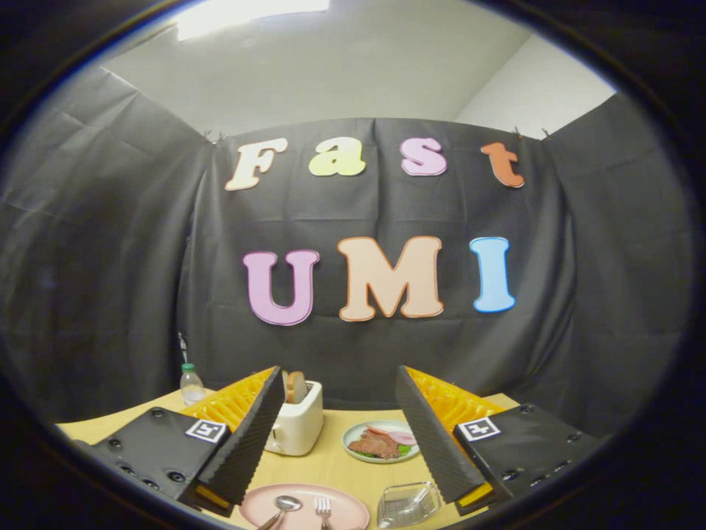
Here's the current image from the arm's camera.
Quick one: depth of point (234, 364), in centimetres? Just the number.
78.0
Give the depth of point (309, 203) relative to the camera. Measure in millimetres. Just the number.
877
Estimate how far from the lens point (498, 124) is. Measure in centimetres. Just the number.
109.7
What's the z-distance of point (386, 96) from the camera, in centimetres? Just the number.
144.2
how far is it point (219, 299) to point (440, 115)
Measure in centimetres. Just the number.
215.6
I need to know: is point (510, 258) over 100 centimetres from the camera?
No
